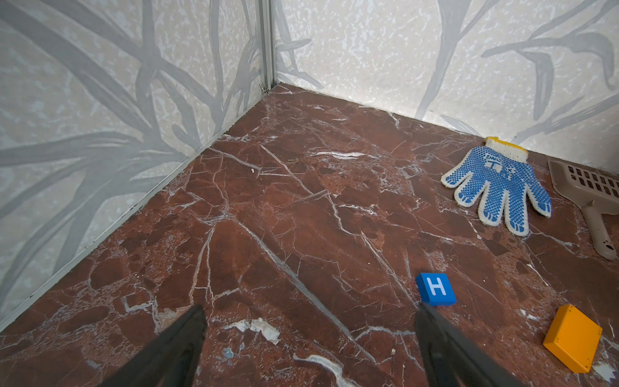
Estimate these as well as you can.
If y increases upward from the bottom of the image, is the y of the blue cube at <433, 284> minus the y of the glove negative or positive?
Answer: negative
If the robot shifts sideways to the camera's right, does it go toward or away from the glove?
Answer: toward
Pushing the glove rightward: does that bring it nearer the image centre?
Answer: no
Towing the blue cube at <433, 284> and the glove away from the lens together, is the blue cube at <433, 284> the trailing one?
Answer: yes
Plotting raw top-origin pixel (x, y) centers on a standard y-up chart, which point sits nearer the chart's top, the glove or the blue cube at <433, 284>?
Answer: the blue cube
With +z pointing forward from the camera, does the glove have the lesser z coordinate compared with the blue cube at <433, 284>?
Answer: no
